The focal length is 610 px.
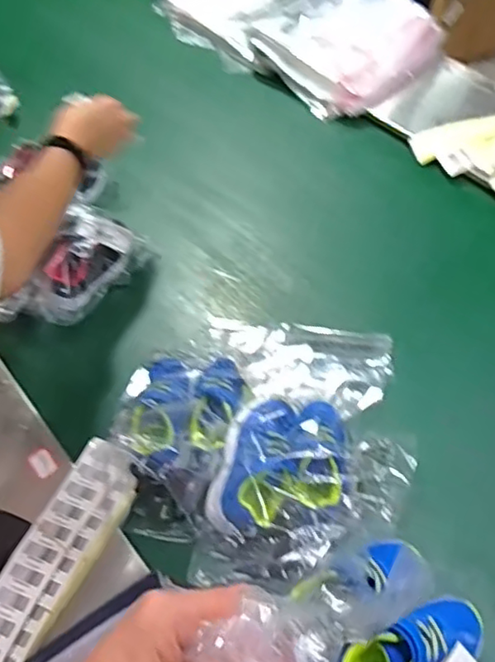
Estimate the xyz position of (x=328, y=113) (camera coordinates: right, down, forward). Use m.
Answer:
(0.147, -0.394, 1.101)

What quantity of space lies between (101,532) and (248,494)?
0.547ft

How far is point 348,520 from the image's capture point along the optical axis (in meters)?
0.643

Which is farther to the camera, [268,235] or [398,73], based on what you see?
[398,73]

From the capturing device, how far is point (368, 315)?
912 mm

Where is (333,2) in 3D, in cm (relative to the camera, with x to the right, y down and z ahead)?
(16.5, -62.7, 116.1)

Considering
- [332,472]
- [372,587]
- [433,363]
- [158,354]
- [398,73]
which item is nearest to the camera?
[372,587]

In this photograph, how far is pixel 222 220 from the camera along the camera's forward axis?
3.103 ft

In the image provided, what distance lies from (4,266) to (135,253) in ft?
0.997

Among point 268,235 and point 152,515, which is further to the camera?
point 268,235

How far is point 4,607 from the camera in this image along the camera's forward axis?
611mm

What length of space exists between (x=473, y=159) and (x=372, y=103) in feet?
0.768

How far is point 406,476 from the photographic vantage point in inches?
25.96

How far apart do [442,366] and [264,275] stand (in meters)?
0.296

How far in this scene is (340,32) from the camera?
3.684 feet

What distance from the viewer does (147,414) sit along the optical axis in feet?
2.288

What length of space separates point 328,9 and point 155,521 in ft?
3.216

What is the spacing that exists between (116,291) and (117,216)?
0.408 ft

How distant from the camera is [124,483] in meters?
0.680

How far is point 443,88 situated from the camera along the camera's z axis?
45.00 inches

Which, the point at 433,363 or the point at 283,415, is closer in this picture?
the point at 283,415

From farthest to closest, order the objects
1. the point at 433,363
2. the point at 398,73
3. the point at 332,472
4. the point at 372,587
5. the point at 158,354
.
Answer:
1. the point at 398,73
2. the point at 433,363
3. the point at 158,354
4. the point at 332,472
5. the point at 372,587

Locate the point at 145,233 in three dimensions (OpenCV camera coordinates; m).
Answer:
(-0.155, -0.147, 0.928)
